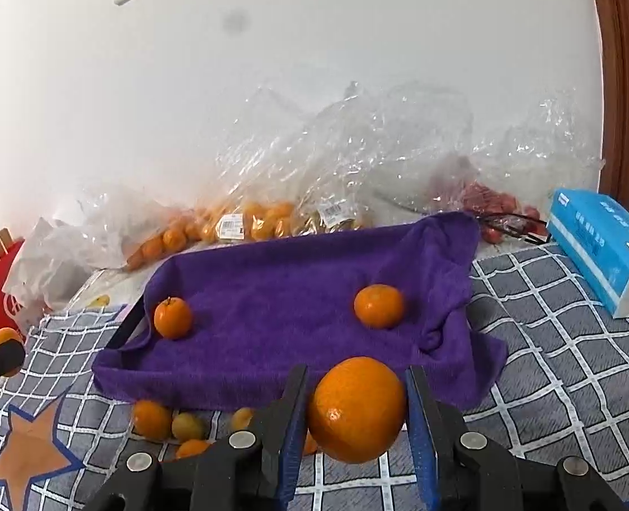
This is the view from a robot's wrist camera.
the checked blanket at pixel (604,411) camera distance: 0.153 meters
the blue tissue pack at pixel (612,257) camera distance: 0.216 meters
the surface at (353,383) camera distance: 0.103 meters
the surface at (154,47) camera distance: 0.474 meters
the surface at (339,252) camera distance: 0.390 meters
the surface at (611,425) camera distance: 0.141 meters
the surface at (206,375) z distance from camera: 0.235 meters
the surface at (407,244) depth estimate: 0.350 meters
